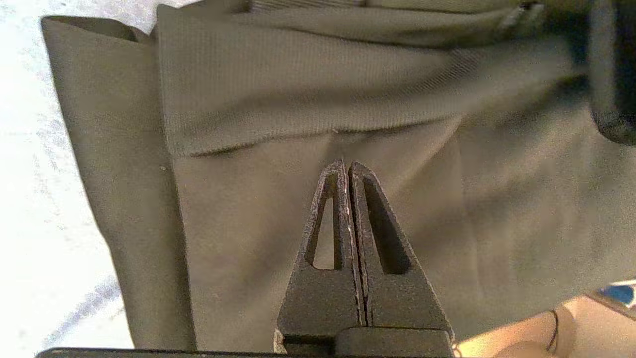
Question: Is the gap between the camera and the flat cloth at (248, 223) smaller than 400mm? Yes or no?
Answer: yes

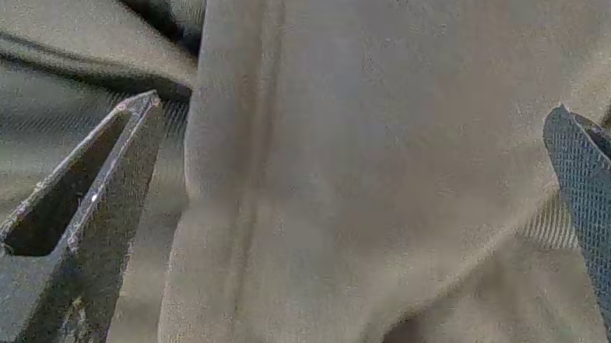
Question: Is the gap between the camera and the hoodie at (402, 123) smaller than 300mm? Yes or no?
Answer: yes

